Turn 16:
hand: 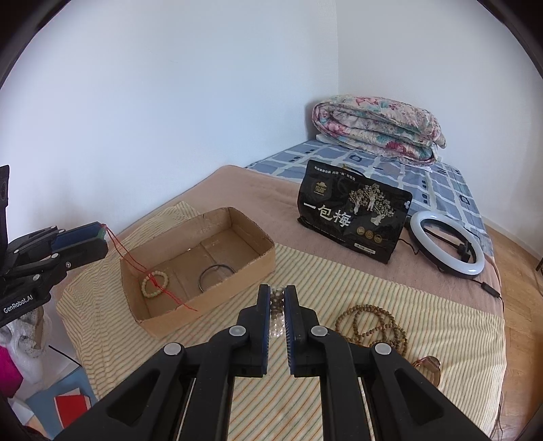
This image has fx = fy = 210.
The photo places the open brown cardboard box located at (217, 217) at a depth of 0.44 m.
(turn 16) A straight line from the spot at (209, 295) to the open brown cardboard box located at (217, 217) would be 0.20 m long.
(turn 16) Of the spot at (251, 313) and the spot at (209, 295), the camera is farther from the spot at (209, 295).
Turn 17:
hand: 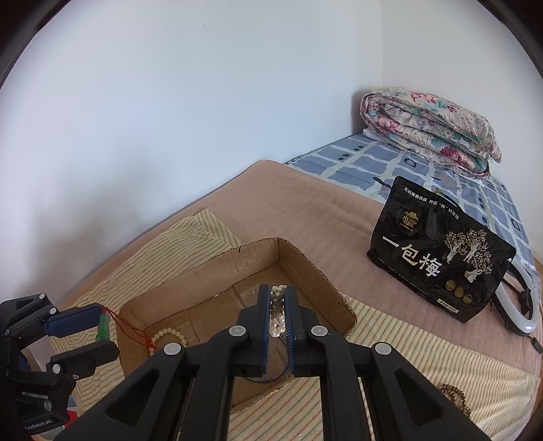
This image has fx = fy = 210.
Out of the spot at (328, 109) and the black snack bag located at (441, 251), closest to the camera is the black snack bag located at (441, 251).
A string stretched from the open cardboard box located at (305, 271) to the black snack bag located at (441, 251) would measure 0.21 m.
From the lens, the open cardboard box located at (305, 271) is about 0.27 m away.
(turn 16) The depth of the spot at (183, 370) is 0.06 m.
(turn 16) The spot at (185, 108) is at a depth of 0.51 m.
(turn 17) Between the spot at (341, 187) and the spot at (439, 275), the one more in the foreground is the spot at (439, 275).
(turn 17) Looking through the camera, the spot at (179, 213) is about 0.45 m away.
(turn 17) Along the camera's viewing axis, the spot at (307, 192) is 0.49 m out.
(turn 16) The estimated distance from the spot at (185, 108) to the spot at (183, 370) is 0.67 m.
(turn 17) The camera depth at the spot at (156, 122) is 0.33 m.
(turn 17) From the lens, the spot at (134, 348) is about 0.20 m away.
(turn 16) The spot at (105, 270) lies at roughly 0.37 m from the camera.
